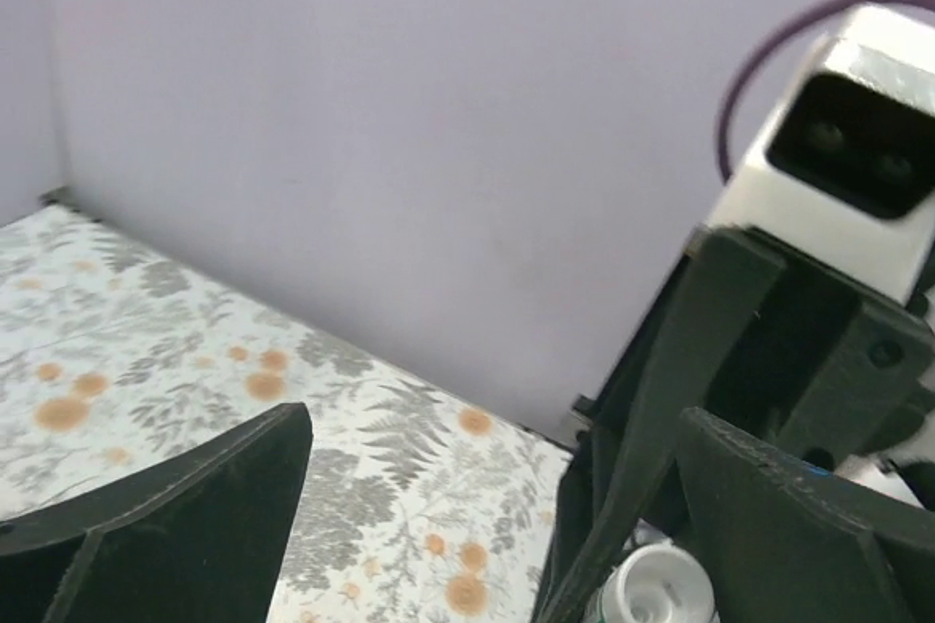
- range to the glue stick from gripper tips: 5.4 cm
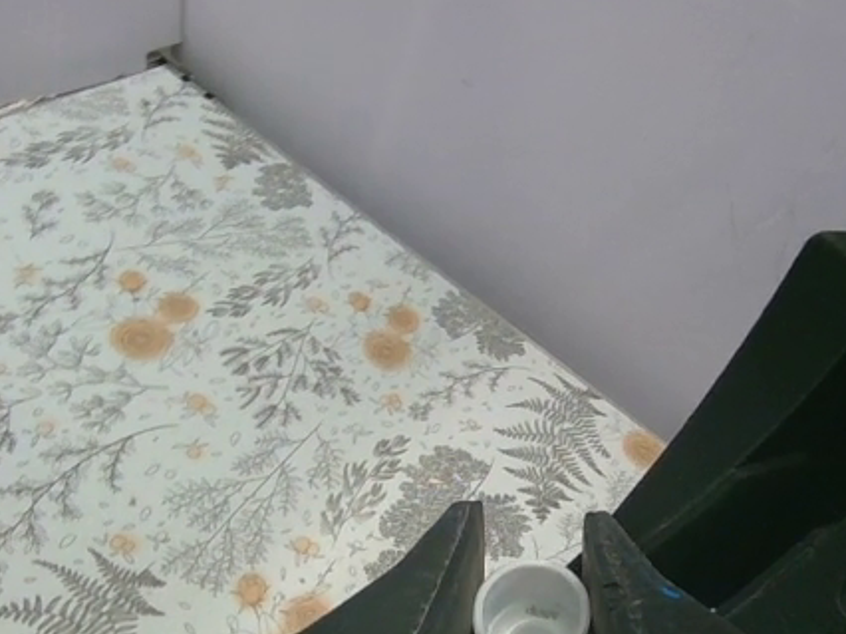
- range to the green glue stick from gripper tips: 2.5 cm
